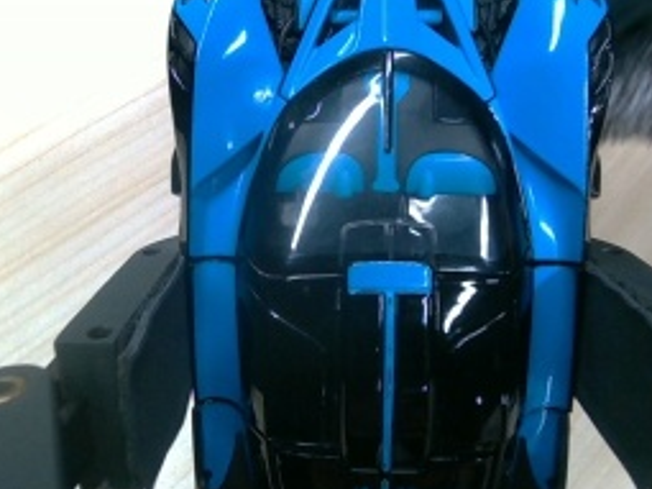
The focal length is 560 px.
Estimate how far from the lens pixel (318, 464) is.
7.4 centimetres
Tell me how far into the scene pixel (474, 29) sits, measured from the camera.
7.6 centimetres
Depth to pixel (407, 305), please.
7.0 centimetres
i need the depth for pixel (302, 252)
7.3 centimetres
